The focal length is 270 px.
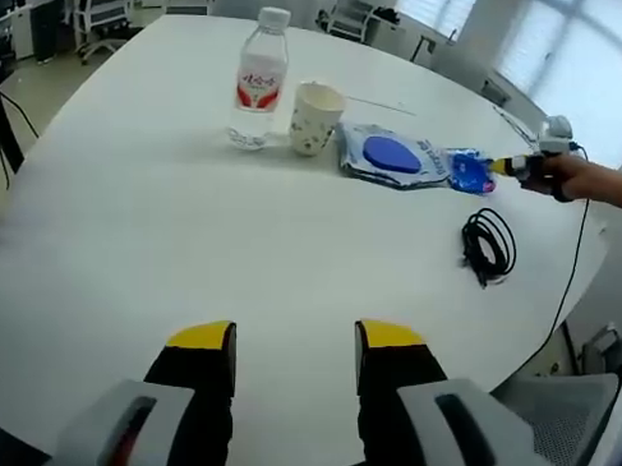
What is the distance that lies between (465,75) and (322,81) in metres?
1.499

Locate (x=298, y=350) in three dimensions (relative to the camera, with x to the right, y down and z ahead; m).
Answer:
(-0.009, 0.097, 0.208)

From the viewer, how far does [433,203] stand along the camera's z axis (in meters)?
0.381

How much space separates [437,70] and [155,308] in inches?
73.66

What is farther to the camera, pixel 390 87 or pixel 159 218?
pixel 390 87

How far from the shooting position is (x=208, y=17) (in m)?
0.691

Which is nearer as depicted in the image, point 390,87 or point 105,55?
point 390,87

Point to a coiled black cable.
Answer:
(488, 244)

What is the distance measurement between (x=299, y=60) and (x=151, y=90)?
1.267ft

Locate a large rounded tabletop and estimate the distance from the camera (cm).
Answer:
(136, 234), 21.5 cm

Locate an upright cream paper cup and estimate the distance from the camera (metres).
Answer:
(314, 118), 0.294 metres

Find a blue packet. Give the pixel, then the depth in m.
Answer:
(470, 170), 0.438 m

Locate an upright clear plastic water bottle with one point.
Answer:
[259,78]

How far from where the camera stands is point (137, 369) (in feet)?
0.507

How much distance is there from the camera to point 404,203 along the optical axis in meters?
0.357

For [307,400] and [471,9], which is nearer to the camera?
[307,400]

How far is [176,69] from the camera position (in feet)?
1.322

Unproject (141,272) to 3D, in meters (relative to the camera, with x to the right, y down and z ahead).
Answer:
(-0.145, 0.038, 0.199)

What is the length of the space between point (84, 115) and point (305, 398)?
0.461 metres

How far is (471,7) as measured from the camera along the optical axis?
187.5cm

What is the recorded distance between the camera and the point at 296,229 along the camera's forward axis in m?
0.277

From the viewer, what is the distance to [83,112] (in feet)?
0.892
